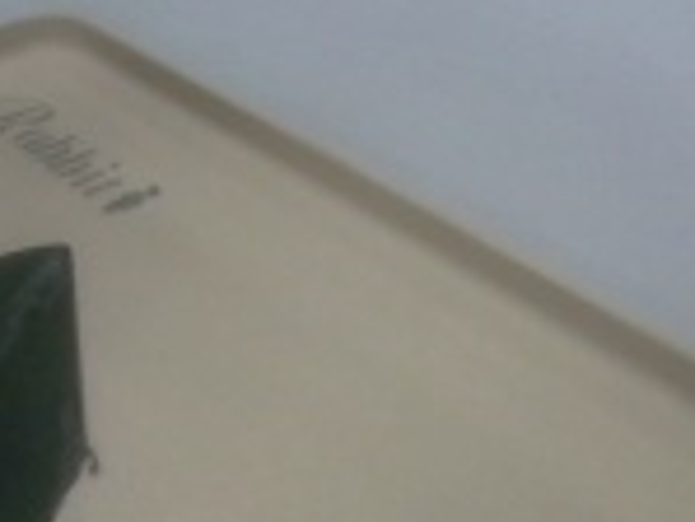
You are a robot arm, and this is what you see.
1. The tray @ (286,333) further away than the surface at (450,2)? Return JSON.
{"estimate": false}
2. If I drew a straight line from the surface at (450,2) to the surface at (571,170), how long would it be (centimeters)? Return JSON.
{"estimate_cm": 11.1}
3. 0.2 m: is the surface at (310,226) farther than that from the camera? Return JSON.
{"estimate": true}
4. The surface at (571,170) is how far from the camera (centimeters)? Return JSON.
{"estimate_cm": 32.2}
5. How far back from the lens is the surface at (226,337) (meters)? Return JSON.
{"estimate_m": 0.289}
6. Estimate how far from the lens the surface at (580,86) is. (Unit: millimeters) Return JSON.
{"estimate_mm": 351}
